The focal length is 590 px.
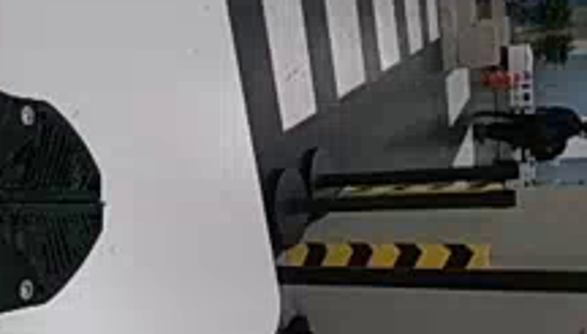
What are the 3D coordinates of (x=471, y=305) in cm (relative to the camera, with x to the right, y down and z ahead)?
(67.8, 53.1, 223.7)

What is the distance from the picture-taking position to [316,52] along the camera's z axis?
9.381 ft

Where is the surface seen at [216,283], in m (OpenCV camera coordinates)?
(-0.065, 0.098, 0.487)

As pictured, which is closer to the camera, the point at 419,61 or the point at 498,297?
the point at 498,297

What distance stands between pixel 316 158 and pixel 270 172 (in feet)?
1.501

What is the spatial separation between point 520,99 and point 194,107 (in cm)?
1222.5

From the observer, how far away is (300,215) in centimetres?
253.7

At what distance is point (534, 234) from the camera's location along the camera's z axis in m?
2.295

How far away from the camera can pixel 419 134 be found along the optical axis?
5.031 meters

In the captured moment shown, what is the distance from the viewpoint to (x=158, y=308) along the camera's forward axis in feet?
1.363

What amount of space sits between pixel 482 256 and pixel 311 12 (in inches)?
54.82

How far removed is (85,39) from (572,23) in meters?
13.581

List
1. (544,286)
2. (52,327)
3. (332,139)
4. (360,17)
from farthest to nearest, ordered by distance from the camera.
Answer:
(360,17), (332,139), (544,286), (52,327)

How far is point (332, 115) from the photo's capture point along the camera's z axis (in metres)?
3.053

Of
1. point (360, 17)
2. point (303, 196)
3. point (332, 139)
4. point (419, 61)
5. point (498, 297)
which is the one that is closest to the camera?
point (498, 297)

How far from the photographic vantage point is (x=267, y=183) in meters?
2.321

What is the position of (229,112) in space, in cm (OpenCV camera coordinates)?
(-5.7, -4.7, 52.3)

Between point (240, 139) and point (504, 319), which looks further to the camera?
point (504, 319)

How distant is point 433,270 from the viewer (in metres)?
1.420

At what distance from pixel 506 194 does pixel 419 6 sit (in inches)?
134.07

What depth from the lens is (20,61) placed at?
1.042 feet

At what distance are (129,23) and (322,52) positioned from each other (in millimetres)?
2589

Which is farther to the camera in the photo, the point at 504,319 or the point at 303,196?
the point at 303,196
